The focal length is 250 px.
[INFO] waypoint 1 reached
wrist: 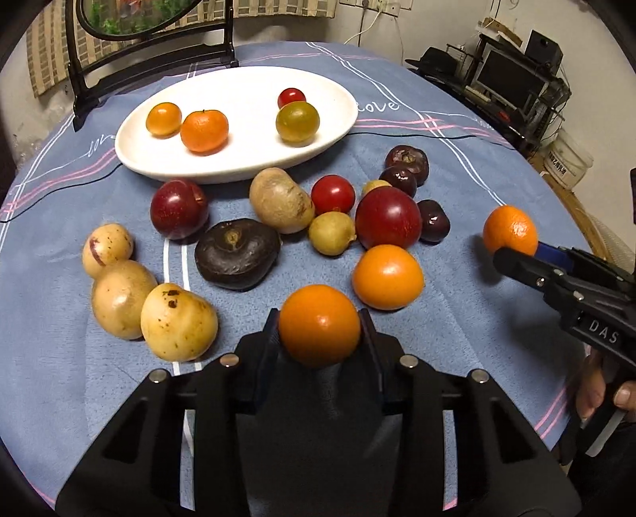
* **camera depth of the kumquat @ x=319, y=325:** 9.3 centimetres.
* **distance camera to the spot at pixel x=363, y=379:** 11.0 centimetres.
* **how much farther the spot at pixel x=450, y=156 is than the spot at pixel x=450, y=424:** 14.6 centimetres.
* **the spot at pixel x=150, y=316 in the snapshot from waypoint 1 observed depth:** 8.5 centimetres.
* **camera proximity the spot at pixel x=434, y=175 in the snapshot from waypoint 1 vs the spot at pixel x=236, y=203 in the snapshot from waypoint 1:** The spot at pixel x=236, y=203 in the snapshot from waypoint 1.
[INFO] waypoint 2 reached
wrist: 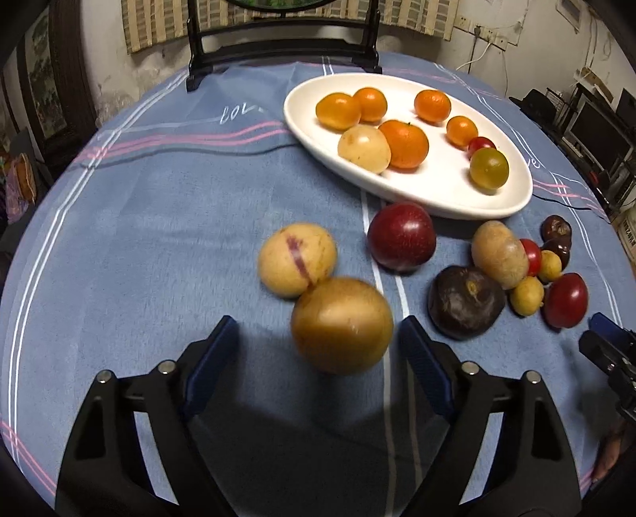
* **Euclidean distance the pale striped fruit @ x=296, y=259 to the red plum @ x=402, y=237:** 5.3 centimetres.
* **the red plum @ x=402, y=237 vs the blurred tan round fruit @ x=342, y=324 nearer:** The blurred tan round fruit.
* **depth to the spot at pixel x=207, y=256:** 13.6 centimetres.
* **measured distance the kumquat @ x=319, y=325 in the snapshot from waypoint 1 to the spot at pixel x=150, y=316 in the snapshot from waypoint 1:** 7.4 centimetres.
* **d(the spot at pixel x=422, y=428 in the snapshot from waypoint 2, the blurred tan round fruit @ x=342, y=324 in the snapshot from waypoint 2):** 7.2 centimetres.
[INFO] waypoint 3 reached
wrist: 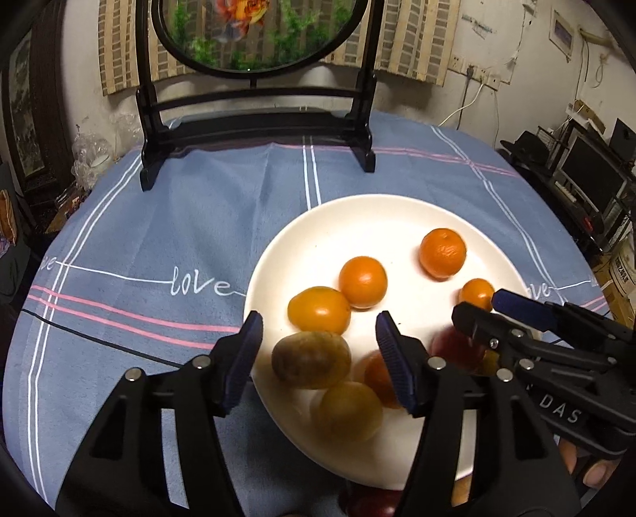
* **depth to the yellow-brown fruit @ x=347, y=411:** 10.7 centimetres.
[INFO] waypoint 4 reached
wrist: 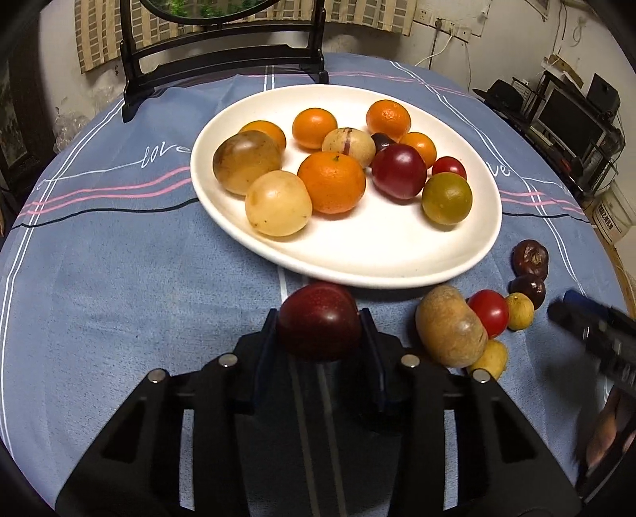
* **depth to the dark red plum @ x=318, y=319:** 9.4 centimetres.
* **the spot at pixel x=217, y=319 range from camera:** 12.1 centimetres.
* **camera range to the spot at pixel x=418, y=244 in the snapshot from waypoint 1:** 16.4 centimetres.
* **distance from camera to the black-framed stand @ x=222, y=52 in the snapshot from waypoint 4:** 29.4 centimetres.
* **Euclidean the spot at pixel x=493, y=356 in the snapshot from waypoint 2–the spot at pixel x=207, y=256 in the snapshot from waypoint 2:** 18.2 centimetres.
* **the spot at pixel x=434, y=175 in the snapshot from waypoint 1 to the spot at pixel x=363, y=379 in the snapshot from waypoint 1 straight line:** 19.7 centimetres.
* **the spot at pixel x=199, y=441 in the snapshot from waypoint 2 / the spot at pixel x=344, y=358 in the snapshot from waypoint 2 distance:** 8.4 centimetres.
